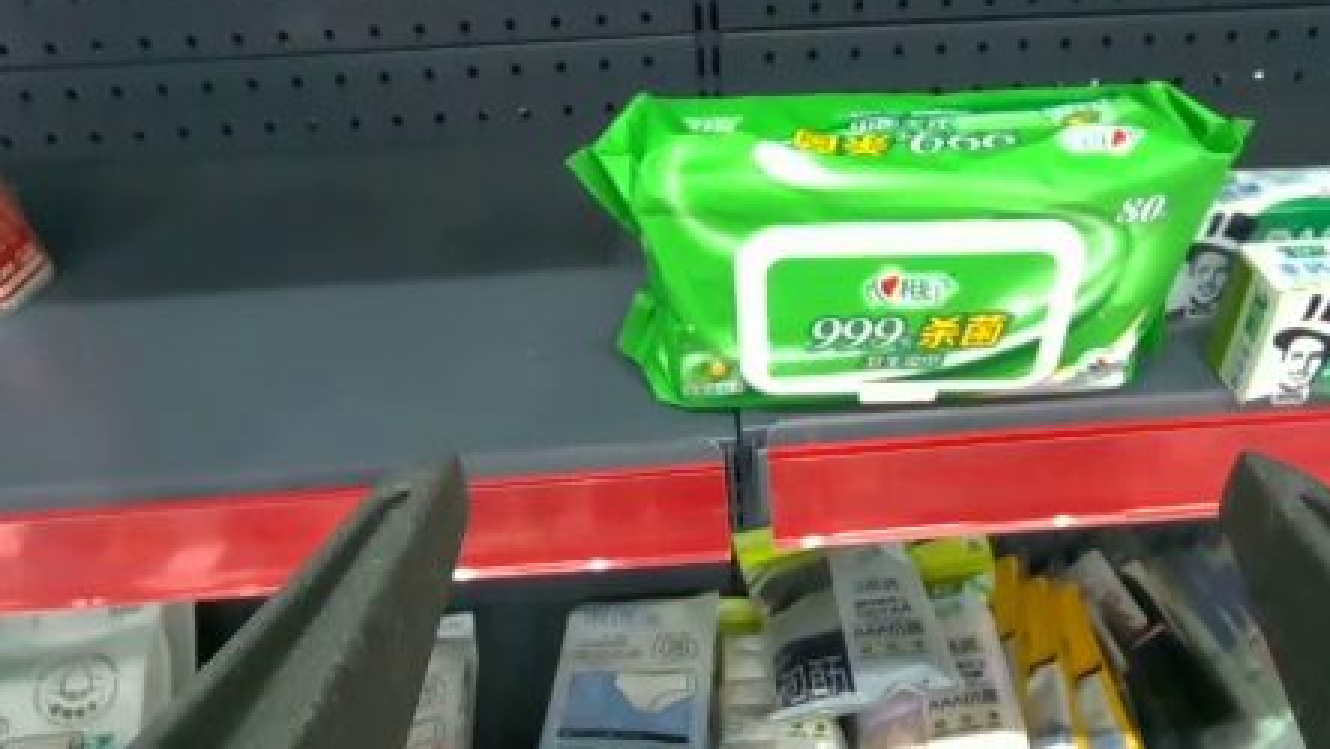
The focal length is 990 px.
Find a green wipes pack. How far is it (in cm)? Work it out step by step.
Position in the image: (894, 238)
Edge pixels: (644, 253), (1189, 240)
Apparent span = sqrt((1189 - 644)^2 + (253 - 240)^2) = 545 px
True span: about 15.4 cm
Depth = focal length * true span / apparent span = 990 * 15.4 / 545 = 28.0 cm
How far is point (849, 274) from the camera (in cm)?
27.8
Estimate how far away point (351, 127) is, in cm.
53.2
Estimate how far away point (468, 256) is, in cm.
44.7
